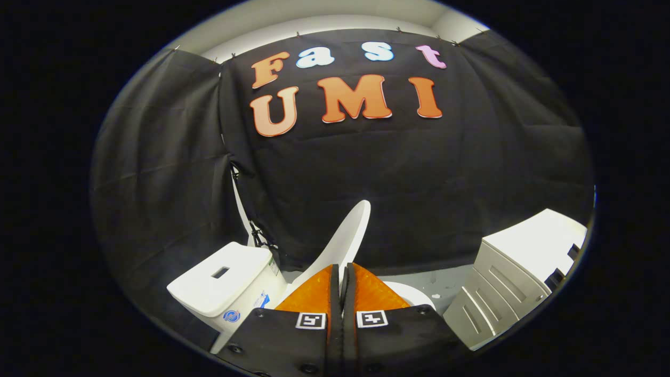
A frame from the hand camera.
If I'm looking through this camera, how far away is the spot at (305, 243) in centimetres? Leave out the unit.
130.4
If I'm looking through this camera, how far away is the black cloth wall at (422, 172) in centimetres? Leave out the unit.
98.5
If I'm looking through this camera, how far away is the light floor at (448, 279) in centimetres? Leave out the unit.
97.0
If I'm looking through this camera, how far away is the spot at (300, 216) in centimetres? Leave out the unit.
123.1
